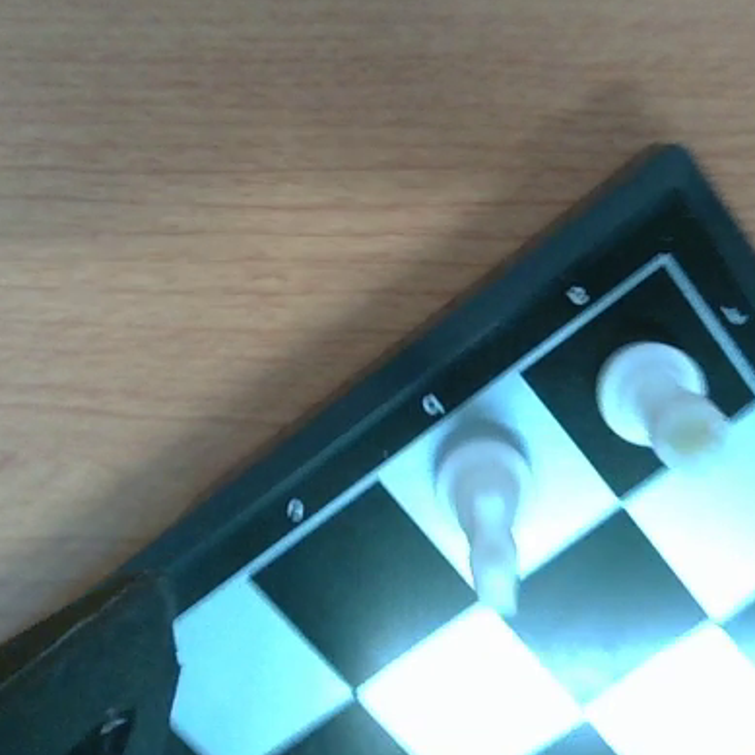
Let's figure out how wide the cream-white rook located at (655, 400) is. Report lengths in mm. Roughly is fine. 18 mm.
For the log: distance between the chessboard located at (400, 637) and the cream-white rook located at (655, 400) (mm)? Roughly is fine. 68 mm.
